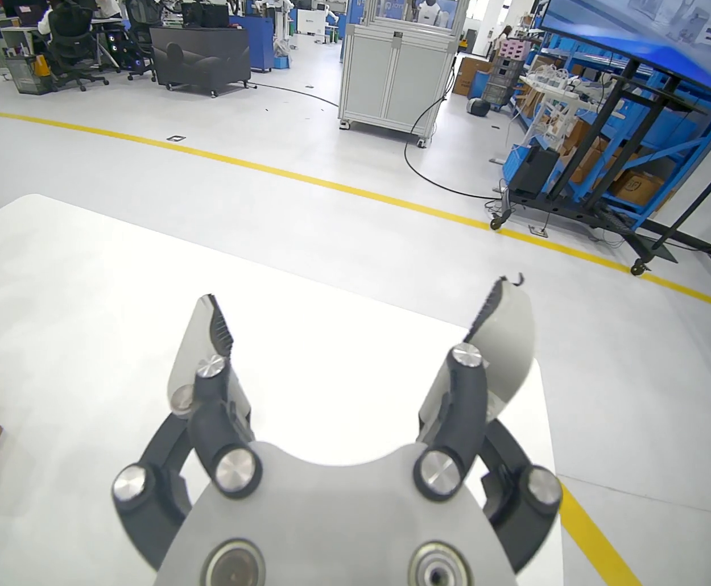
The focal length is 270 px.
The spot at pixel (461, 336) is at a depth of 41.0 centimeters.
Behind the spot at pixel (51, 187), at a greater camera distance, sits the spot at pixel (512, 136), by 205.2 centimeters.
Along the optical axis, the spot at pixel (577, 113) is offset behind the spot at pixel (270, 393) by 164.3 centimeters.
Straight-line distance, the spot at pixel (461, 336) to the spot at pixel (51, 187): 230.0 centimeters.
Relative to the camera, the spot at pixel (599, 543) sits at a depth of 73.8 centimeters.
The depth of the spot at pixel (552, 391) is 106.3 centimeters.
